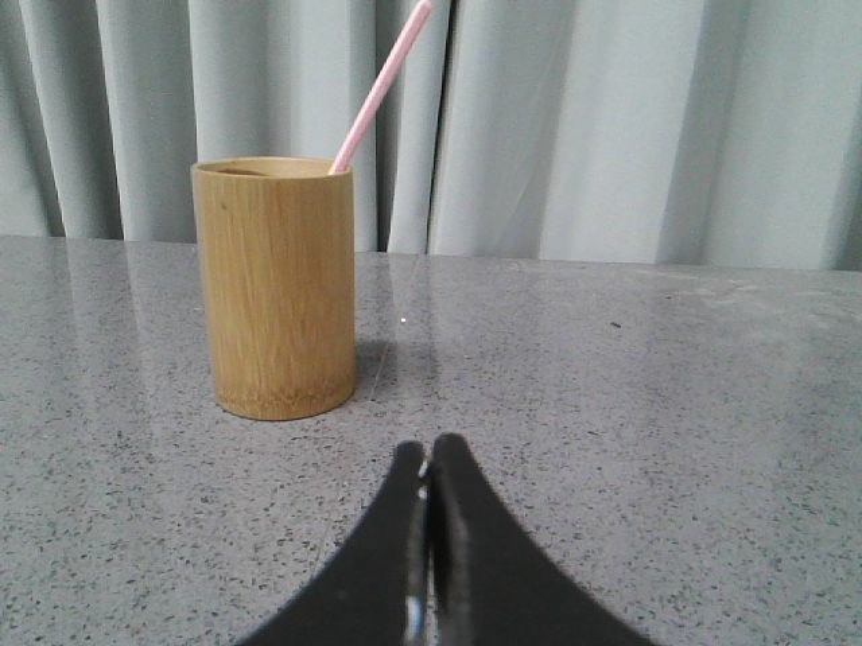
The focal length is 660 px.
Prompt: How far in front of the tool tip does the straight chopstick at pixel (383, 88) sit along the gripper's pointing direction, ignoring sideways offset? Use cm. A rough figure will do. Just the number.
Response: 27

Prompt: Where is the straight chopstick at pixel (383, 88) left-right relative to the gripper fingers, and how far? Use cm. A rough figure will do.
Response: left 3

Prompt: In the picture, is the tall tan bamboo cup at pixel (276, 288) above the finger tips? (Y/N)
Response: Y.

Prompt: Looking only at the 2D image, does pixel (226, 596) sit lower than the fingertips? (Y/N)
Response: Y.

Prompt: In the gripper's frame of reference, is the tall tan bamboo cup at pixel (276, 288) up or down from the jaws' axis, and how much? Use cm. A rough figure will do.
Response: down 3

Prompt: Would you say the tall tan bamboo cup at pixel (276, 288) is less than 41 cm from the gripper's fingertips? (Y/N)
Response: Y.

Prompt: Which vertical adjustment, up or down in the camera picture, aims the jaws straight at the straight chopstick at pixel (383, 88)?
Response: up

